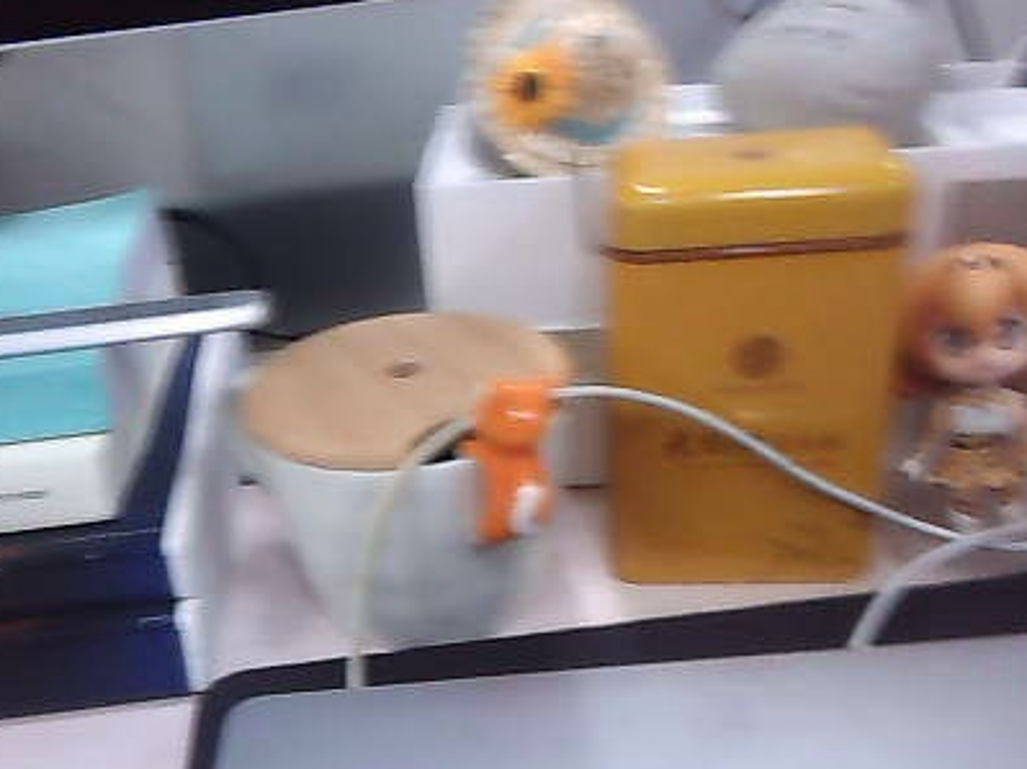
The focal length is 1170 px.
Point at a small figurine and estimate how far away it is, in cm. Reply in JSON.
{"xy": [992, 304], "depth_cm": 35.4}
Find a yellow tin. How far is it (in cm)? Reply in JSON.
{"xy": [758, 243], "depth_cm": 33.4}
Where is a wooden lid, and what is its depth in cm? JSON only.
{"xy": [351, 397], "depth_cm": 36.2}
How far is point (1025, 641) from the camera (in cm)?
31.3
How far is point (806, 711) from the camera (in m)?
0.298
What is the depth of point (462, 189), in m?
0.398
